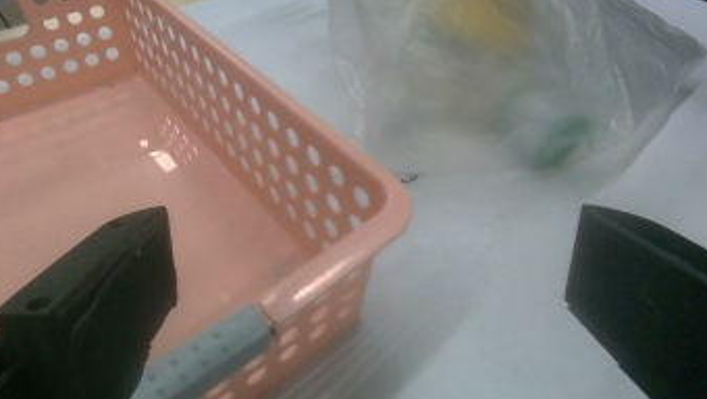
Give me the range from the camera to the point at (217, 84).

Maybe 232 mm.

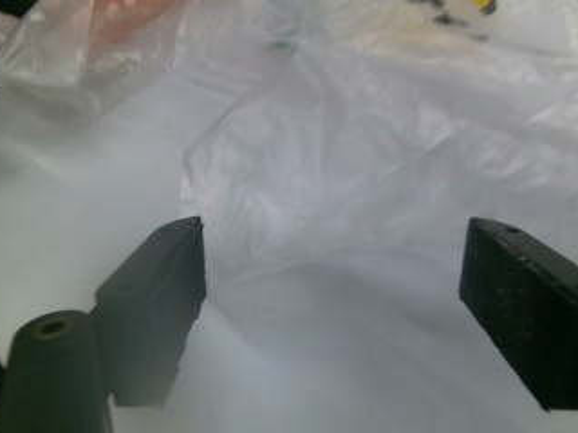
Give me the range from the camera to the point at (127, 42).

Maybe 311 mm.

